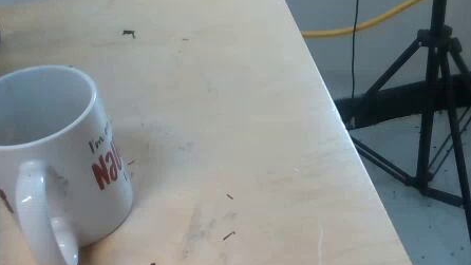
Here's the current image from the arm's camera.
Is the mug less than 3 centimeters in width?
=> No
Identify the direction, left or right, in which the mug must move to be horizontally centred in the picture.
=> right
